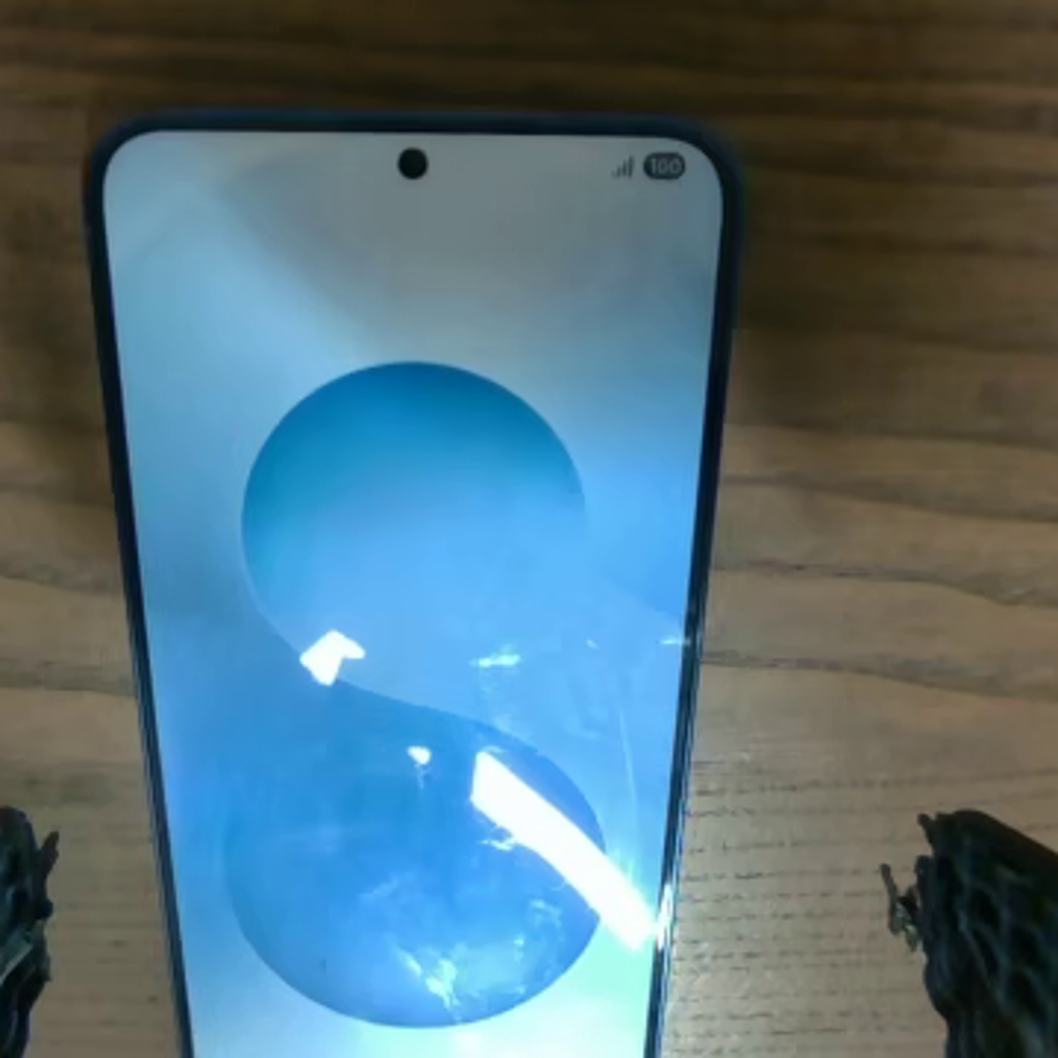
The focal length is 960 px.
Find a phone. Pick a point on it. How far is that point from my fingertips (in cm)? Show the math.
Where the fingertips would meet: at (464, 868), depth ≈ 9.5 cm
Phone: at (418, 295), depth ≈ 11.2 cm
Forward = object depth - fingertip depth = 11.2 - 9.5 = 1.7 cm
Right of the fingertips ≈ -0.6 cm
Down from the fingertips ≈ -6.1 cm
Total distance = √(forward² + right² + down²) = √(1.7² + (-0.6)² + (-6.1)²) = 6.4 cm
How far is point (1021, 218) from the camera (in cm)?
11.9
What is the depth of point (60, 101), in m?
0.112
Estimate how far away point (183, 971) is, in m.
0.144
